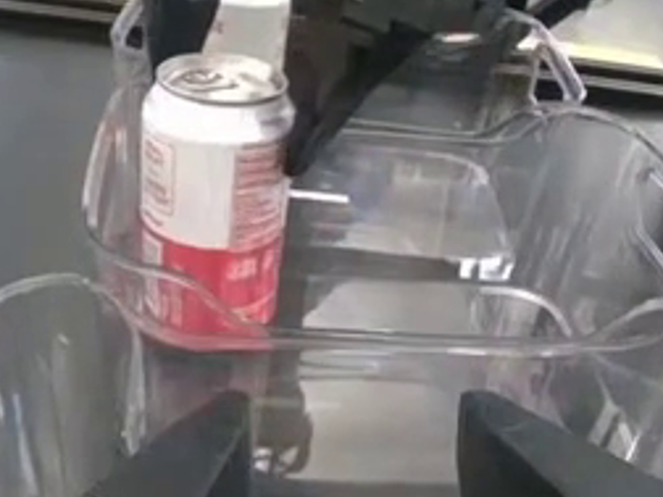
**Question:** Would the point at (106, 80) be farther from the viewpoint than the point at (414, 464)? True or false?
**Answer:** true

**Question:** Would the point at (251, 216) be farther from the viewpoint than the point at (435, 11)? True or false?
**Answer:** true

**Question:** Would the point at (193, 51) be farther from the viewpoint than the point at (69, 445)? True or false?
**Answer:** true

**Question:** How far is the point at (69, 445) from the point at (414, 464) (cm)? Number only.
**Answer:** 14.5

